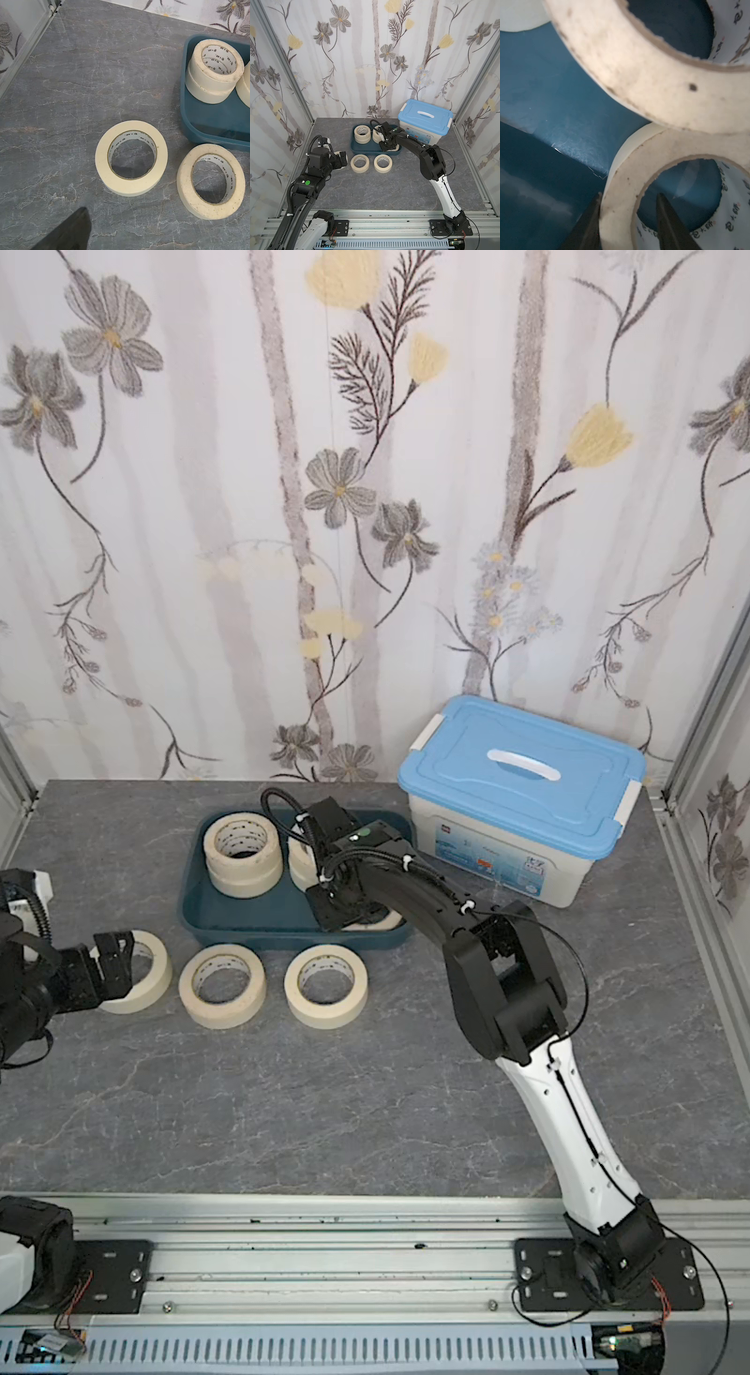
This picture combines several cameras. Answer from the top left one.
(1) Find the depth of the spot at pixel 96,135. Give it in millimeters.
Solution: Close to 376 millimeters.
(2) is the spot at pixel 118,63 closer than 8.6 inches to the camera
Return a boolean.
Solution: False
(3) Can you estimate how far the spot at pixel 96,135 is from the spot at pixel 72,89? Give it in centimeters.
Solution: They're about 11.2 centimeters apart.
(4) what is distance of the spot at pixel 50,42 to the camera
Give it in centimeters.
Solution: Estimated at 48.0 centimeters.
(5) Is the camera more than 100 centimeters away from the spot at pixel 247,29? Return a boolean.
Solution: False
